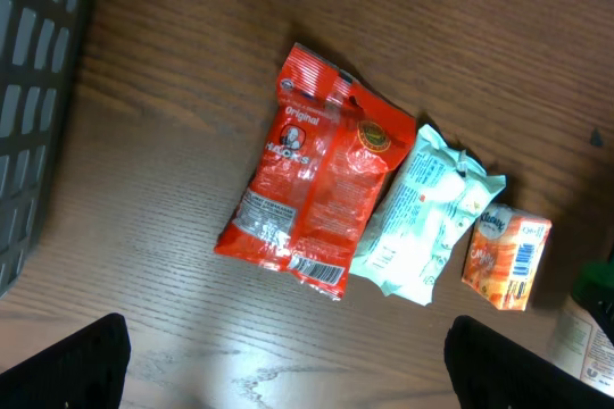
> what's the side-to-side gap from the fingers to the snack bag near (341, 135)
right 40 mm
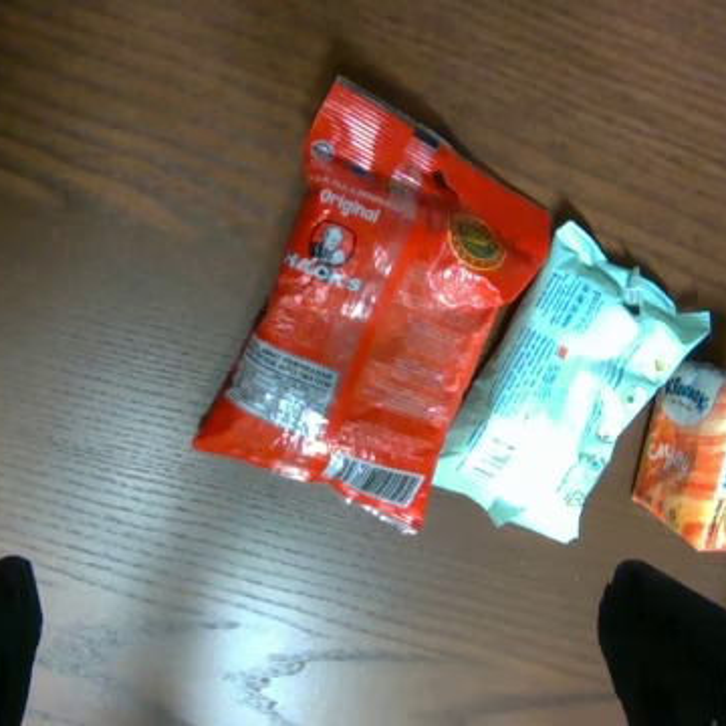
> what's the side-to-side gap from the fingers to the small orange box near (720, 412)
right 170 mm
